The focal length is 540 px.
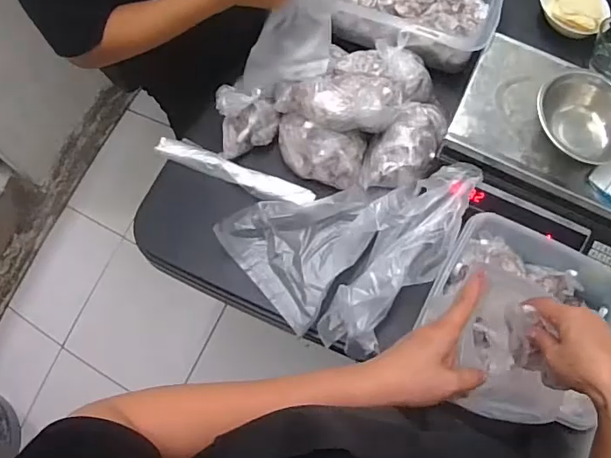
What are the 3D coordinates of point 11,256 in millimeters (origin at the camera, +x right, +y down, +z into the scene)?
(-939, 115, 1552)

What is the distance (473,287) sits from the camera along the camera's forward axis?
1.549 feet

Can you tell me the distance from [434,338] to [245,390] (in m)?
0.158

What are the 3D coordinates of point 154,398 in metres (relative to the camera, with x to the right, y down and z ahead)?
(-0.120, 0.139, 0.408)

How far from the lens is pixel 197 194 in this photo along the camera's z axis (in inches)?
32.29

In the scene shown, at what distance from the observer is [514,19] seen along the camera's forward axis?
92.9 cm

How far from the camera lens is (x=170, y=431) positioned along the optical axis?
0.369m

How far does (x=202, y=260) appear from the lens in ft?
2.644

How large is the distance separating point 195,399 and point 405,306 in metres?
0.393

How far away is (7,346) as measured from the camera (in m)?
1.552

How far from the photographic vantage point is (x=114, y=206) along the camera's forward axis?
5.685ft

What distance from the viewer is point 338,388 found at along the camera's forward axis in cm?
40.7

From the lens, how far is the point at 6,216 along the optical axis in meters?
1.542

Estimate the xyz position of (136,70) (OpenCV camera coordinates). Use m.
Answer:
(-0.291, -0.266, 0.866)

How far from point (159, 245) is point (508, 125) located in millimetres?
554
